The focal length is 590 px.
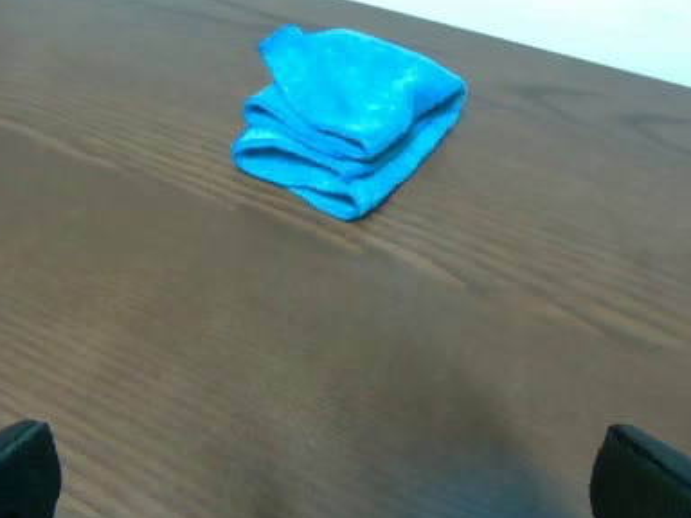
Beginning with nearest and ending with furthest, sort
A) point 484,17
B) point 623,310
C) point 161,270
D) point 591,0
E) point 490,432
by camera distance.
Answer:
point 490,432
point 161,270
point 623,310
point 591,0
point 484,17

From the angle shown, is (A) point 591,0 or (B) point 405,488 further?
(A) point 591,0

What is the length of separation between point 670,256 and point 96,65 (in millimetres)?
434

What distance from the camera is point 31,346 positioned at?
0.868 feet

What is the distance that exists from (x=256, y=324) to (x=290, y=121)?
137 millimetres

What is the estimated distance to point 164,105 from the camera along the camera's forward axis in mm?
422

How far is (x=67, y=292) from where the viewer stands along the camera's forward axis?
0.949 ft

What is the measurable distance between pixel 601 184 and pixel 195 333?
29.9 cm

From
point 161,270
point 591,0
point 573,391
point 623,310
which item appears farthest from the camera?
point 591,0

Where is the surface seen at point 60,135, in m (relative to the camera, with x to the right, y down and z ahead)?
(-0.192, -0.083, 0.382)

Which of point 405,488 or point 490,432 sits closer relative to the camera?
point 405,488

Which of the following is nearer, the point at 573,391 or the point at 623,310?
the point at 573,391

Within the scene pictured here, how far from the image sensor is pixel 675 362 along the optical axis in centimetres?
30.7

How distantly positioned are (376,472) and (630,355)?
0.15m

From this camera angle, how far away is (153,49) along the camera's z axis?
0.48 m

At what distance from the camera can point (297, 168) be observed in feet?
1.18

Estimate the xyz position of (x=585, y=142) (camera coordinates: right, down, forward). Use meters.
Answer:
(0.184, -0.089, 0.453)

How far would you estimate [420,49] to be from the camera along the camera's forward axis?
0.54m

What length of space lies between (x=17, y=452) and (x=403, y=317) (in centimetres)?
23.6

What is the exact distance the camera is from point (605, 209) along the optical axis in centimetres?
39.5

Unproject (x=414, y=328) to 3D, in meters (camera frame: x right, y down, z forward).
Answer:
(0.035, 0.035, 0.302)

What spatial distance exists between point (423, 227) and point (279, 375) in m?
0.14

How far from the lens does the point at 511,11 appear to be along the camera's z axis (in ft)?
1.84
